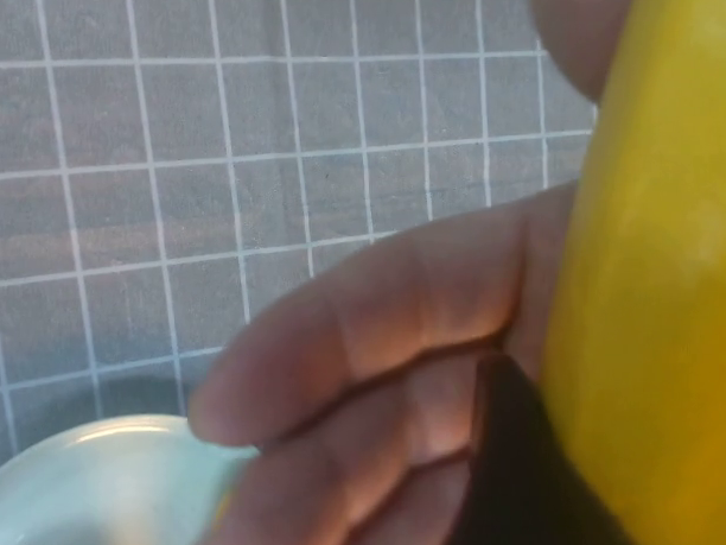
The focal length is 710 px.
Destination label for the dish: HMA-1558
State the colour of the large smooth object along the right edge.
Yellow
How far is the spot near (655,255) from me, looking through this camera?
0.080 m from the camera.
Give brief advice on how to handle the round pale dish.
Hold the rim gently, keep level
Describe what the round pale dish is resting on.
The round pale dish is on a grey surface with white grid lines.
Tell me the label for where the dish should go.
The dish should go to HMA-1558.
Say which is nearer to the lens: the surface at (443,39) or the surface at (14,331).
That would be the surface at (14,331).
